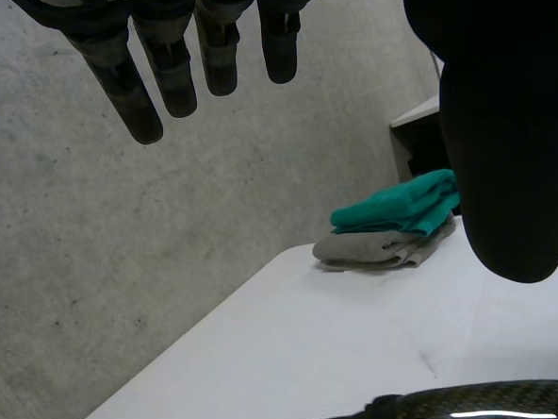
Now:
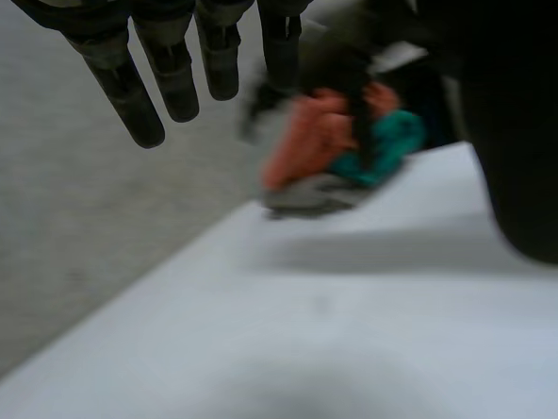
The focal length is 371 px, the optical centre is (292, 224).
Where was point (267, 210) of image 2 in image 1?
[318, 262]
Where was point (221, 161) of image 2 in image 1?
[262, 211]
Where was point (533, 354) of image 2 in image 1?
out of view
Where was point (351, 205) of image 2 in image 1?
[410, 261]
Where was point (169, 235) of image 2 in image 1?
[218, 282]
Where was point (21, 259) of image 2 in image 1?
[95, 307]
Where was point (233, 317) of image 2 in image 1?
[332, 367]
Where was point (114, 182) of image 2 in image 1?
[174, 232]
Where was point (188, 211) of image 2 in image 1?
[234, 259]
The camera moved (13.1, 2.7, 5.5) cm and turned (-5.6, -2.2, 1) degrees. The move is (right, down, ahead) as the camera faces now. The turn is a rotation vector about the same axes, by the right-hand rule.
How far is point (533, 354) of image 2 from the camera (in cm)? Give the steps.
Same point in image 1: out of view, so can't triangulate
Depth ≈ 20.5 cm
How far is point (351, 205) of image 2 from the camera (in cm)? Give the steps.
Same point in image 1: (410, 261)
Lens distortion: small
Corrected for the turn = (410, 261) rotated by (5.6, 2.2, -1) degrees = (426, 223)
Shift in x = 426 - 351 = 75 px
Pixels from centre = 426 - 292 = 134 px
Depth = (focal length * move right - pixels from centre * move ahead) / shift = (371 * 13.1 - 134 * 5.5) / 75 = (4860.1 - 737) / 75 = 4123.1 / 75 = 55.0 cm
